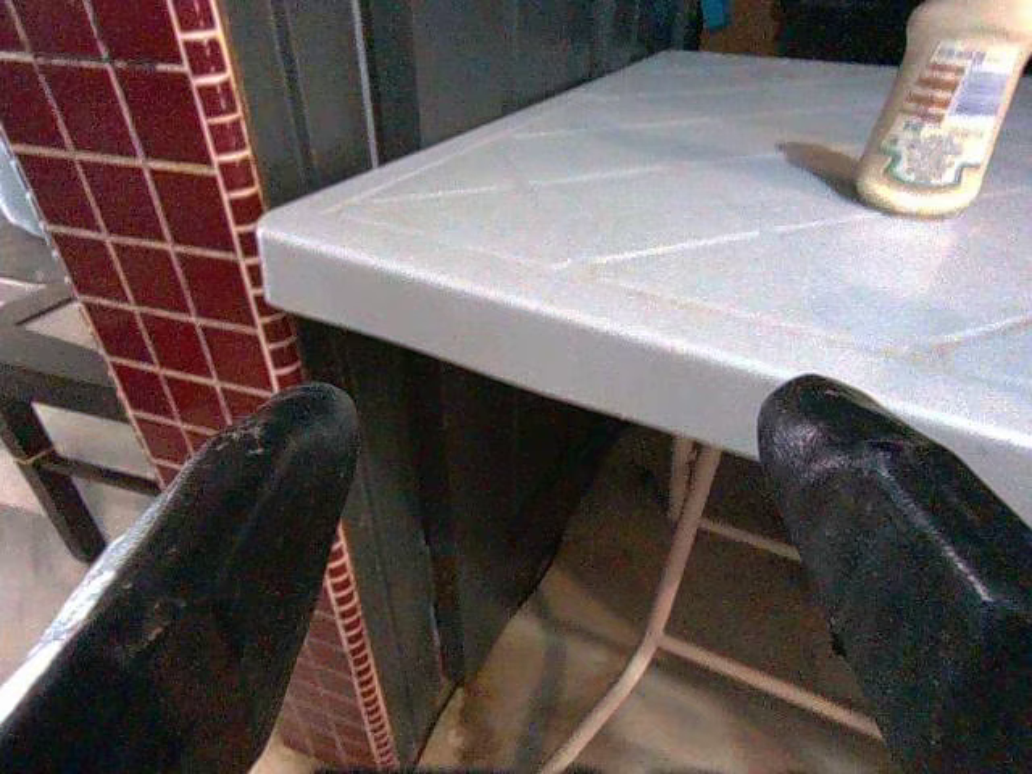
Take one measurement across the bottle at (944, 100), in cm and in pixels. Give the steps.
Real size ~ 5.3 cm
Edges: (895, 83), (1002, 122)
Size in the image = sqrt((1002 - 895)**2 + (122 - 83)**2) = 114 px
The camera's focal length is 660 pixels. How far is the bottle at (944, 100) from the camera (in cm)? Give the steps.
Distance from the camera = focal length * real size / size in the image = 660 * 5.3 / 114 = 30.7 cm
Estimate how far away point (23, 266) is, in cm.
98.8
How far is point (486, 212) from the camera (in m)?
0.338
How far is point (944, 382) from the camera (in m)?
0.221
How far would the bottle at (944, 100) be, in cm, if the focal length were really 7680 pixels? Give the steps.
Distance from the camera = focal length * real size / size in the image = 7680 * 5.3 / 114 = 357.1 cm
